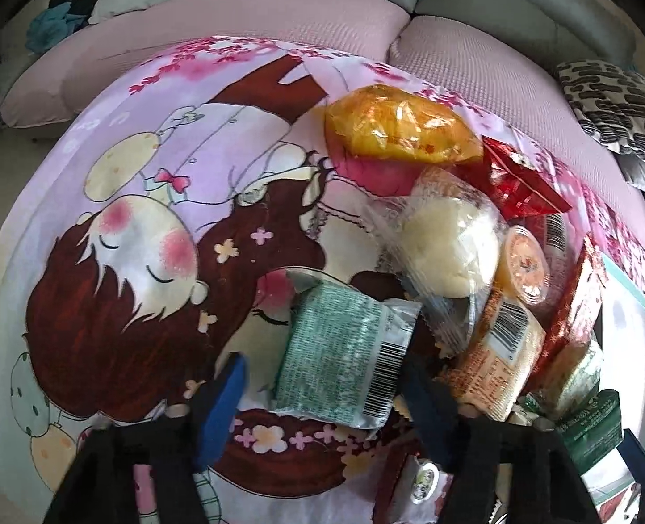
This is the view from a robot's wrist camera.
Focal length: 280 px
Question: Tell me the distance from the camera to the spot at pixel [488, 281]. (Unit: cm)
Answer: 12.5 cm

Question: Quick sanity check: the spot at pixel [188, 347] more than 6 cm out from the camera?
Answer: yes

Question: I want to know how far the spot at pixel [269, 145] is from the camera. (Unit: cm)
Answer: 16.6 cm

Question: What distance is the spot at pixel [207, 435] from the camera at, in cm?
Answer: 6.5 cm

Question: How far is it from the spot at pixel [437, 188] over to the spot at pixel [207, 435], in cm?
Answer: 14.5 cm

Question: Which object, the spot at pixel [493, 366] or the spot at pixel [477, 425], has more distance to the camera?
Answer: the spot at pixel [493, 366]

